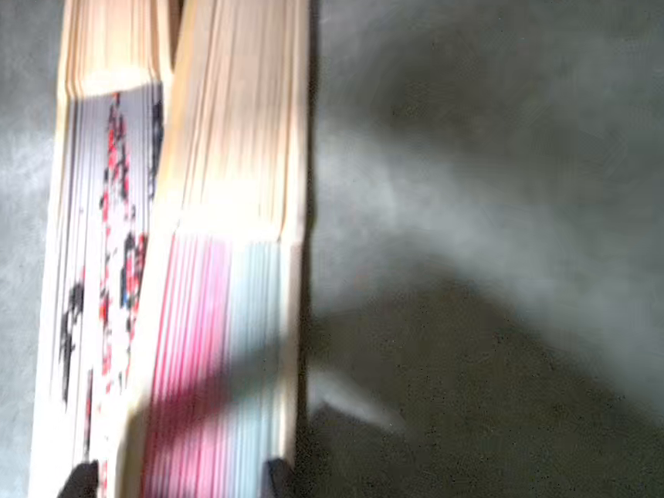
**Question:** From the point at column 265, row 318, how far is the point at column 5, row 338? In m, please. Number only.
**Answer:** 0.076

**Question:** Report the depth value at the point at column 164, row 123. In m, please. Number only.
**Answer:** 0.117

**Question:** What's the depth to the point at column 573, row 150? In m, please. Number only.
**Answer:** 0.102

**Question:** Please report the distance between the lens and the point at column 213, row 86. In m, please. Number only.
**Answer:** 0.112

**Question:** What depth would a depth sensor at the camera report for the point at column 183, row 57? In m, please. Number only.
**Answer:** 0.113

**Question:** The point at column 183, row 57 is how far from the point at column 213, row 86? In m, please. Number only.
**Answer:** 0.011

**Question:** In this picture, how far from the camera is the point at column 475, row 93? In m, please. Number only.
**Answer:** 0.107

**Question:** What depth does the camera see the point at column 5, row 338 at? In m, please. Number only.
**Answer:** 0.126

